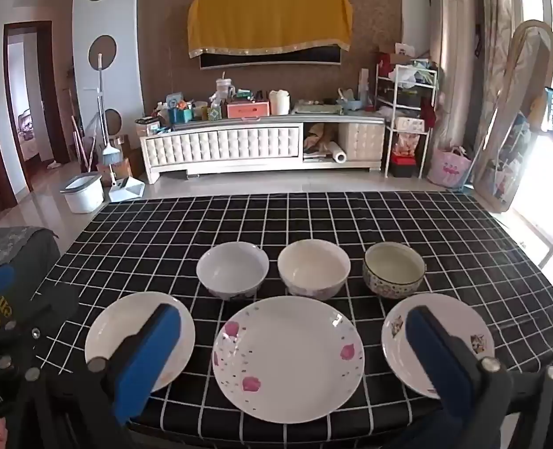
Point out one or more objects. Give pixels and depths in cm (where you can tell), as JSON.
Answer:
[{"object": "plain white plate", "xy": [114, 326], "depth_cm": 34.2}, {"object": "table", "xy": [490, 247], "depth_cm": 48.3}, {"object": "white bowl", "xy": [231, 268], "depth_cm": 44.5}, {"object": "cream bowl", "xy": [314, 268], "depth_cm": 44.0}, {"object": "pink-flowered plate", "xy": [287, 354], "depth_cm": 32.8}, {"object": "patterned bowl", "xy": [394, 275]}]

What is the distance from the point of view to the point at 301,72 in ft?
5.815

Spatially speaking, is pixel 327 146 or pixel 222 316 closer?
pixel 222 316

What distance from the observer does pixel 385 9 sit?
144.7 centimetres

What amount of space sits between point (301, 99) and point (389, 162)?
0.807 meters

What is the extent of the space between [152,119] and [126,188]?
1.666ft

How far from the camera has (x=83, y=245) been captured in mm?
552

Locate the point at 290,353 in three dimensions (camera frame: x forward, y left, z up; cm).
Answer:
(33.0, -1.6, -17.0)

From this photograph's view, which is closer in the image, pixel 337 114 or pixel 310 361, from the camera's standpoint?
pixel 310 361

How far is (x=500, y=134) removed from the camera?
147.0 cm

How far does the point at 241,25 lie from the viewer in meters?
1.508

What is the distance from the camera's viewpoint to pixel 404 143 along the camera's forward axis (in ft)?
5.524

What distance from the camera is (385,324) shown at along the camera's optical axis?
323 millimetres

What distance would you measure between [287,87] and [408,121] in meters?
0.909

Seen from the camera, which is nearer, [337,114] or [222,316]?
[222,316]

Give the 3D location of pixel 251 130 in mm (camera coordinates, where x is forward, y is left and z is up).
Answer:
(1700, 170, 615)

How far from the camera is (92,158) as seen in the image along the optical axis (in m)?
1.848

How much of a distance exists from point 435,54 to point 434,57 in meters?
0.028
